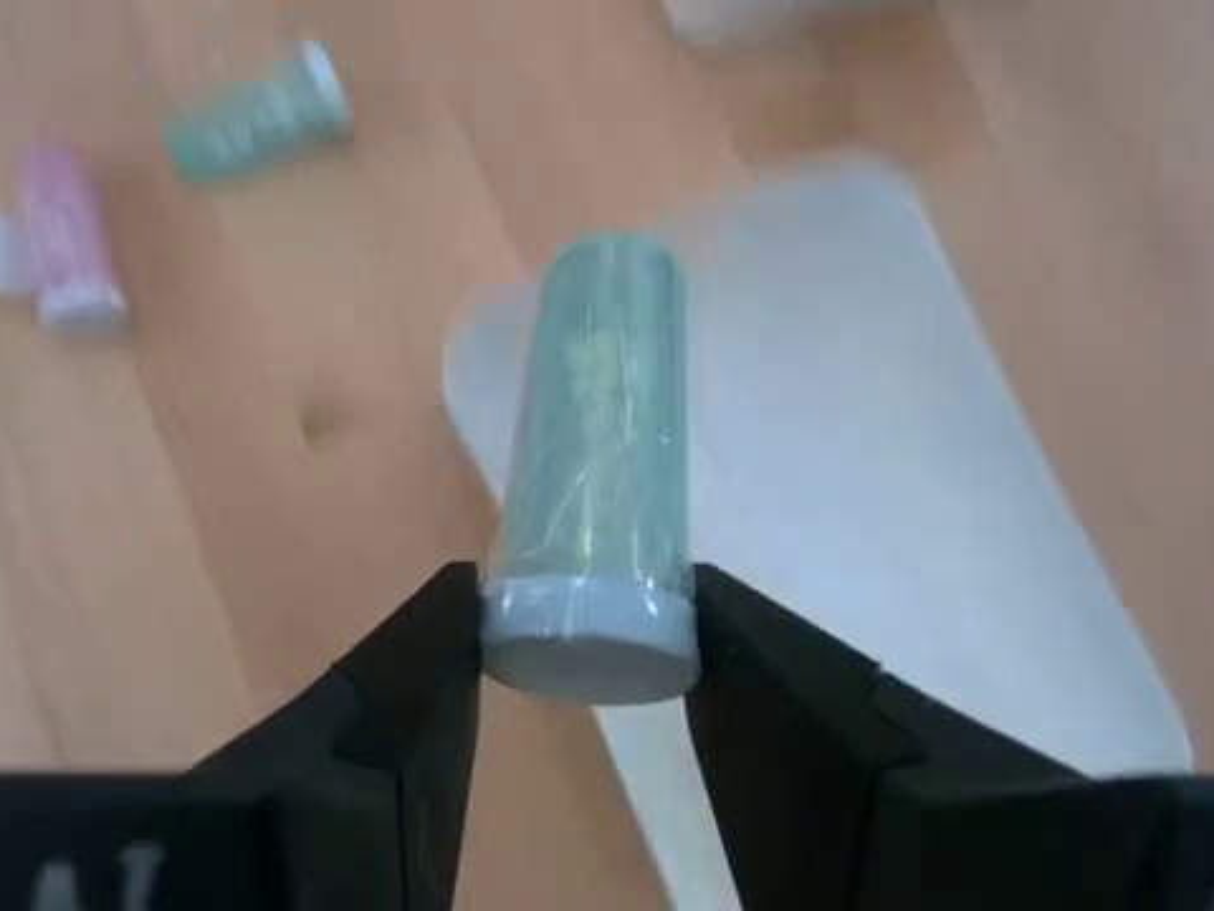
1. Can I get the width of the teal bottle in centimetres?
Approximately 2.2 cm.
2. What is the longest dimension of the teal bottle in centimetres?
Approximately 6.4 cm.
